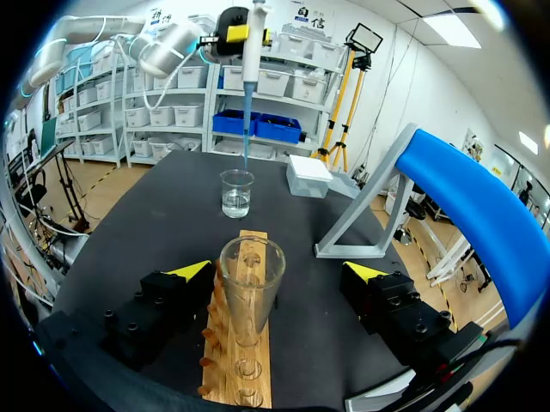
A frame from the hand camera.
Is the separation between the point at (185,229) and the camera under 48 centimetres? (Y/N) Y
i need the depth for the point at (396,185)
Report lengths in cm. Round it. 233 centimetres
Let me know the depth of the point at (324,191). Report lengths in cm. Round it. 48 centimetres
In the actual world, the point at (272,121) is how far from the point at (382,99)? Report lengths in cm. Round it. 155 centimetres
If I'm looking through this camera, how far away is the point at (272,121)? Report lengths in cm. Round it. 192 centimetres
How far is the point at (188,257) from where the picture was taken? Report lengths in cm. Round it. 27 centimetres
